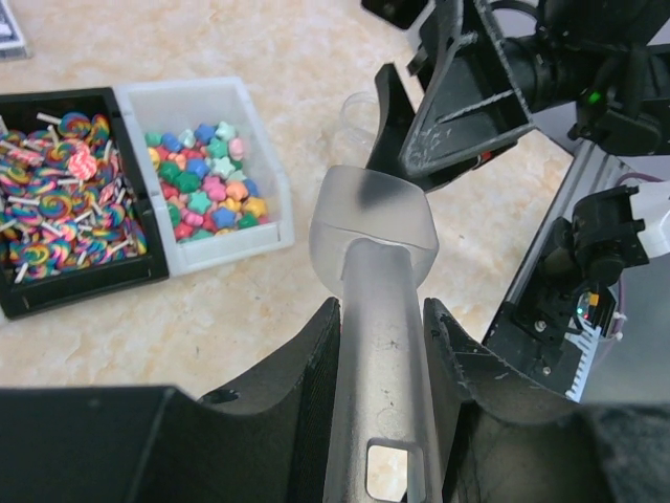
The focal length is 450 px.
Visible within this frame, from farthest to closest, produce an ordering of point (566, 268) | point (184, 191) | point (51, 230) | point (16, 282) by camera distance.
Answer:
point (566, 268)
point (184, 191)
point (51, 230)
point (16, 282)

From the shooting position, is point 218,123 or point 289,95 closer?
point 218,123

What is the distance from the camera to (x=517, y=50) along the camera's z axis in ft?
0.95

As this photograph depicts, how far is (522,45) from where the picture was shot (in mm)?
295

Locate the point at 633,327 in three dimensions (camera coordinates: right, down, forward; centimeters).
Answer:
(40.2, 10.3, 56.6)

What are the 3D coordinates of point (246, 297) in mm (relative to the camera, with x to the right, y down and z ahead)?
(-87, 45, 463)

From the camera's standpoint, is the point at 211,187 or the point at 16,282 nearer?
the point at 16,282

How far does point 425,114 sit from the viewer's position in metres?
0.24

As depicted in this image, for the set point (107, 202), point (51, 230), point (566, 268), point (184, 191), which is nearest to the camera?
point (51, 230)

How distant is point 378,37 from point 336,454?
72.1cm

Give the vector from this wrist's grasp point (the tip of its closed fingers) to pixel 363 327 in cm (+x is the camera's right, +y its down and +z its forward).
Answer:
(-0.7, 0.4, -1.1)

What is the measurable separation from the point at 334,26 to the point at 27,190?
47.5 centimetres

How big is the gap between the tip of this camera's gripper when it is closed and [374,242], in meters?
0.04

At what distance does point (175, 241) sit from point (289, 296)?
0.12 metres

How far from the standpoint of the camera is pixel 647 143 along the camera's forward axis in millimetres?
309

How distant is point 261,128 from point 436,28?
23.4cm

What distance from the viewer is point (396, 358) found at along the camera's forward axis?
0.408 feet

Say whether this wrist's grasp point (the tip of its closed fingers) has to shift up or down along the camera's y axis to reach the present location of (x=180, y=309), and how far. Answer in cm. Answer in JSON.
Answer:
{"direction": "down", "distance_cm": 3.5}

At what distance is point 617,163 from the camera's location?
720mm

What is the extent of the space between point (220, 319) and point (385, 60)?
0.47m

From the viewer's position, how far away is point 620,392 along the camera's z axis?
0.51 metres

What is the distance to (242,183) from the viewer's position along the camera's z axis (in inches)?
19.15

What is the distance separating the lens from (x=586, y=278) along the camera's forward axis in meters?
0.48

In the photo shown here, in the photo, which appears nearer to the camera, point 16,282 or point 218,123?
point 16,282

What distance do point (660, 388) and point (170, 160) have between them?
0.64 meters

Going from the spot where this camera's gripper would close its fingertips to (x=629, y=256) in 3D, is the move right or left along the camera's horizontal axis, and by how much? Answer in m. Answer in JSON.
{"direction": "right", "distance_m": 0.291}

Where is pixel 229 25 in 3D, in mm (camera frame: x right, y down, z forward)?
(-142, -308, 632)
